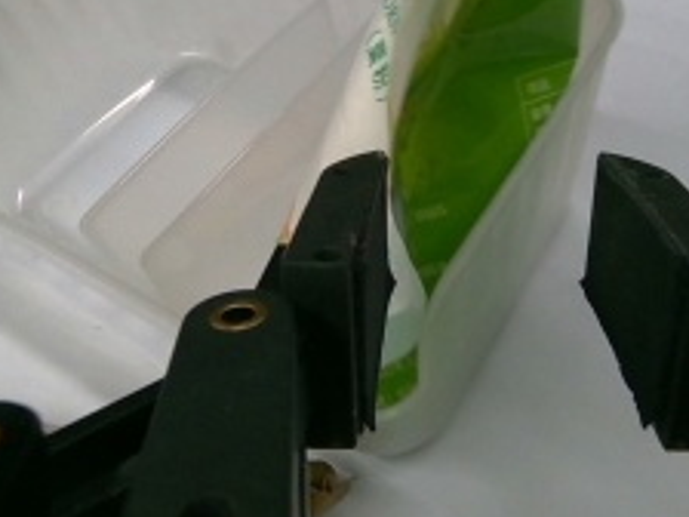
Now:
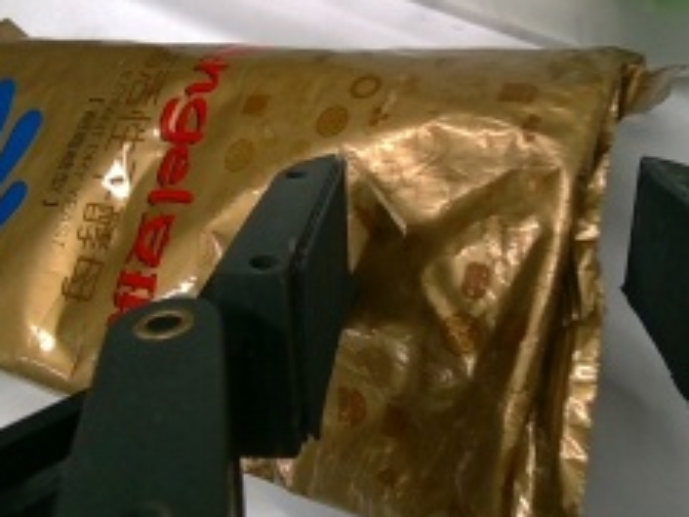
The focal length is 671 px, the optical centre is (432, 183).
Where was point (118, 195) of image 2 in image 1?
out of view
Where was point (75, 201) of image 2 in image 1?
out of view
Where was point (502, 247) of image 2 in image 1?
out of view
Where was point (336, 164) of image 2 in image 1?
on the gripper
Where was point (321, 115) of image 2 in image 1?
out of view
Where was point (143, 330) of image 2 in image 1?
on the gripper
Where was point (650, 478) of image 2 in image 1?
out of view
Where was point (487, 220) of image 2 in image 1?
out of view
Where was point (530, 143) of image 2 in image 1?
out of view
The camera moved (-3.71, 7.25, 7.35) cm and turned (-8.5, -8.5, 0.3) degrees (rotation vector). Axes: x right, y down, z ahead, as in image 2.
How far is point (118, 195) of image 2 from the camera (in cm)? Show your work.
Same point in image 1: out of view, so can't triangulate
Estimated depth ≈ 12.6 cm
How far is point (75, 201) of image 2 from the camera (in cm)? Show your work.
Same point in image 1: out of view, so can't triangulate
Estimated depth ≈ 12.9 cm
